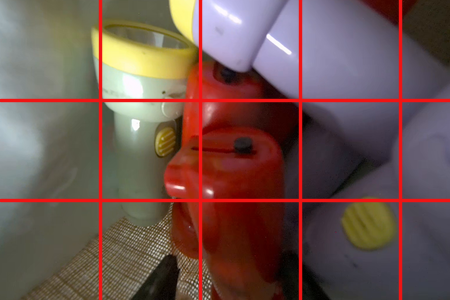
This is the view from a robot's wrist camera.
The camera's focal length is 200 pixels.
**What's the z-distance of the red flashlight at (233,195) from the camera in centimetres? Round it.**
6 centimetres

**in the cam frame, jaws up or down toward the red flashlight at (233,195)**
up

